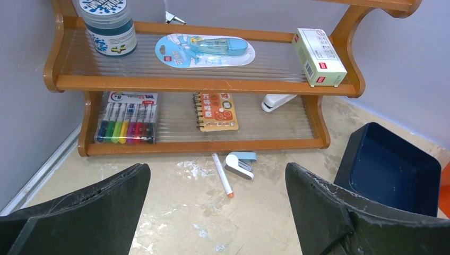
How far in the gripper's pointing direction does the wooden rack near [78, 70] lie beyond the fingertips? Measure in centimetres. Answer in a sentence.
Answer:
The gripper's remaining advance to be level with the wooden rack near [78, 70] is 20.2 centimetres.
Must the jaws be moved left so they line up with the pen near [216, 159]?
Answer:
yep
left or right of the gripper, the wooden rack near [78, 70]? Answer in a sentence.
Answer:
Compared with the jaws, the wooden rack near [78, 70] is off to the left.
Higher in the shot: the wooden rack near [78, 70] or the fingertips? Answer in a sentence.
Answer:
In the shot, the wooden rack near [78, 70] appears higher than the fingertips.
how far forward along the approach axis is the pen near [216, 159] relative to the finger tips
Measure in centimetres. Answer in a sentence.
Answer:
Counting only the direction the gripper points, the pen near [216, 159] is ahead of the jaw tips by 18.4 centimetres.
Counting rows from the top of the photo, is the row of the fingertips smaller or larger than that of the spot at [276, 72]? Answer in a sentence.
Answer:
The row number is larger for the fingertips.
